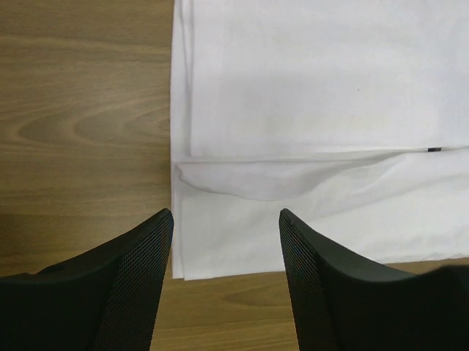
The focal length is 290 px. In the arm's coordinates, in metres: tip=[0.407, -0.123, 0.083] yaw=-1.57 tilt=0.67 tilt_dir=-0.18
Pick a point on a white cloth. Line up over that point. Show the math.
White cloth: at (230, 128)
Going straight down, the gripper lands at: (215, 185)
Error right in the image ≈ 0.011 m
Error up in the image ≈ 0.042 m
Image right, in the arm's axes = (cos(yaw), sin(yaw)) = (cos(-1.57), sin(-1.57)) = (0.001, -1.000)
Image up, in the arm's axes = (-sin(yaw), cos(yaw)) = (1.000, 0.001)
Move = error right × image right + error up × image up = 0.011 × (0.001, -1.000) + 0.042 × (1.000, 0.001) = (0.042, -0.011) m
Goal = tip + move = (0.407, -0.123) + (0.042, -0.011) = (0.449, -0.134) m
Length of the move = √(0.042² + (-0.011)²) = 0.043 m
Already lined up (within 0.02 m)? 0.043 ≥ 0.02, so no
